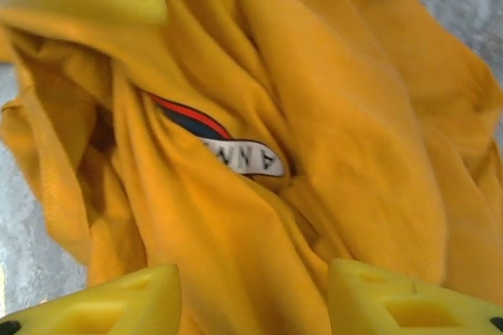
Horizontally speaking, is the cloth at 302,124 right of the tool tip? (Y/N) Y.
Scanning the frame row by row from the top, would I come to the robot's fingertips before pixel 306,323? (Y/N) Y.
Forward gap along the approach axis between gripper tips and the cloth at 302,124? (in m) Counting only the direction the gripper points, the cloth at 302,124 is ahead of the jaw tips by 0.096 m.
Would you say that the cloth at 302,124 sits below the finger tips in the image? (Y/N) N.
